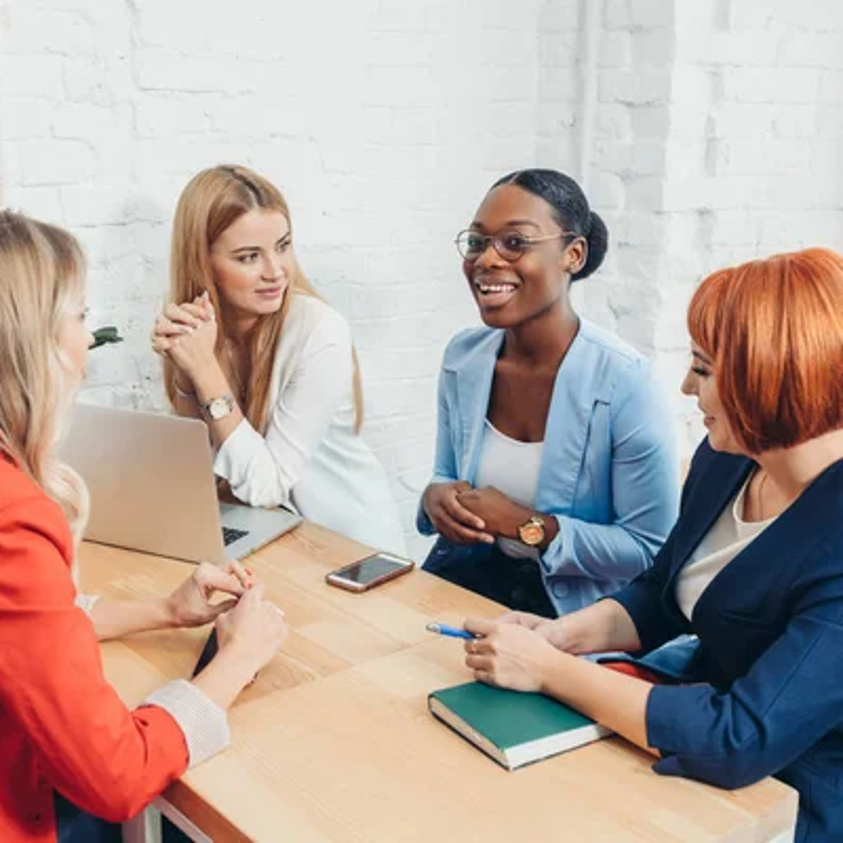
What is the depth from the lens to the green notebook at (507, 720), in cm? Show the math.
Edges: (427, 699), (608, 735)
True size parallel to the image plane ~ 18.9 cm
Apparent size = sqrt((608 - 427)**2 + (735 - 699)**2) = 185 px
Focal length ~ 1100 px
Depth = focal length * true size / apparent size = 1100 * 18.9 / 185 = 112.4 cm
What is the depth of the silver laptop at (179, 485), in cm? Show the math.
Edges: (70, 467), (298, 515)
True size parallel to the image plane ~ 34.4 cm
Apparent size = sqrt((298 - 70)**2 + (515 - 467)**2) = 233 px
Depth = focal length * true size / apparent size = 1100 * 34.4 / 233 = 162.4 cm
